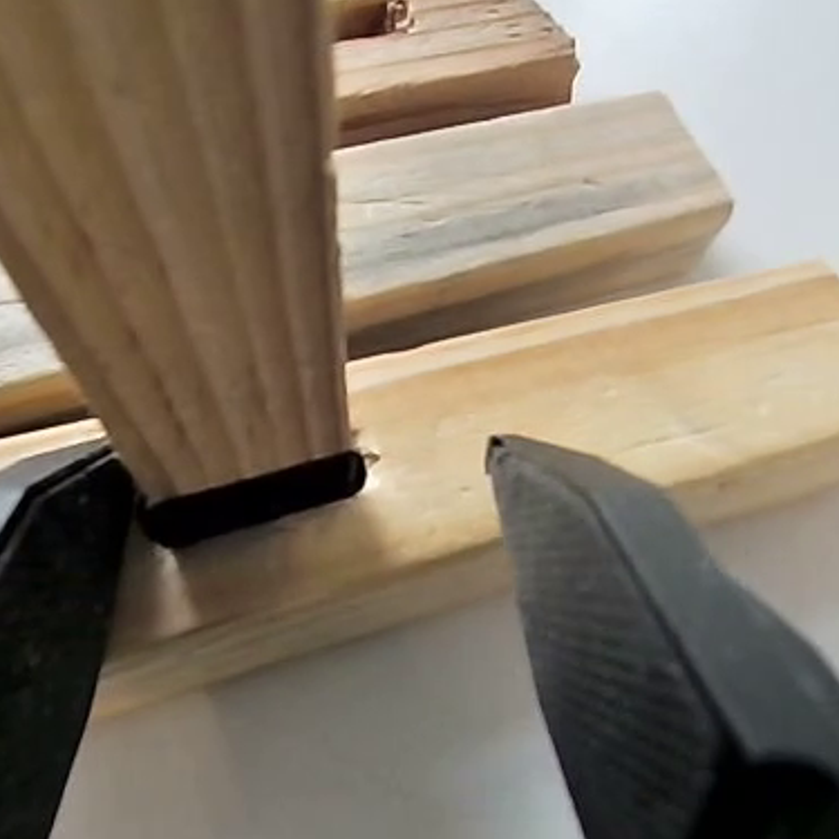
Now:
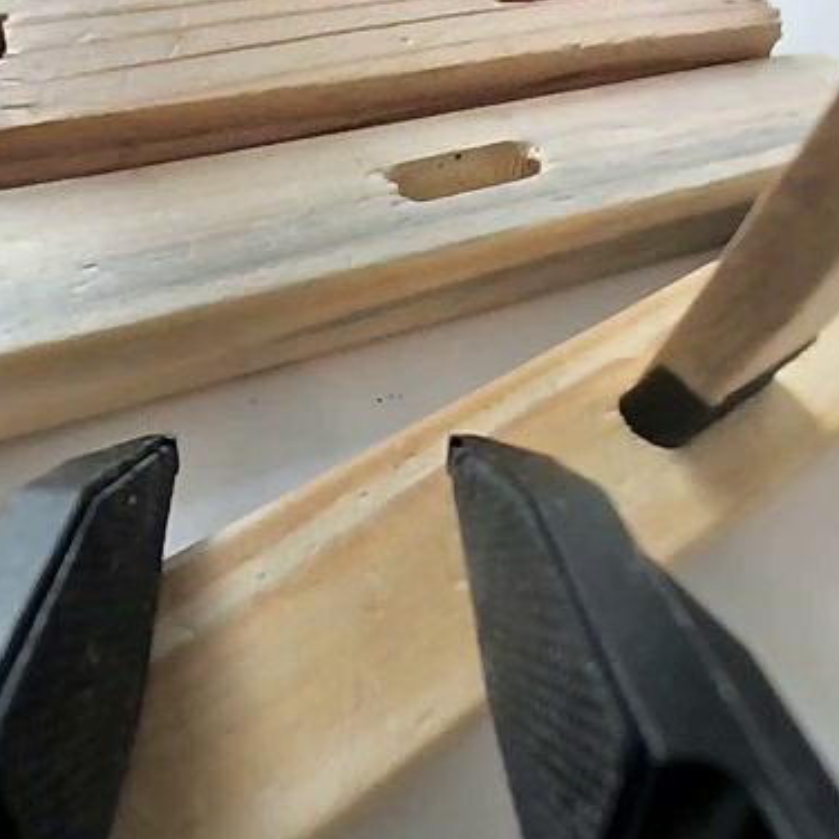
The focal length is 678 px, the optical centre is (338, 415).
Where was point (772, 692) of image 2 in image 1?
on the gripper
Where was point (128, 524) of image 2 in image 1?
on the gripper
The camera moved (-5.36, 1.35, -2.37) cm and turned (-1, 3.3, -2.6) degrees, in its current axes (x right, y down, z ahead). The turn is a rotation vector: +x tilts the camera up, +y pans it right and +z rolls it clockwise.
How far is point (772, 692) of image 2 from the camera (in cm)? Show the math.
Match in image 1: it moves with the camera, so can't triangulate
Depth: about 5.7 cm
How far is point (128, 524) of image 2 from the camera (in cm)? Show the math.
Match in image 1: it moves with the camera, so can't triangulate
Depth: about 7.9 cm
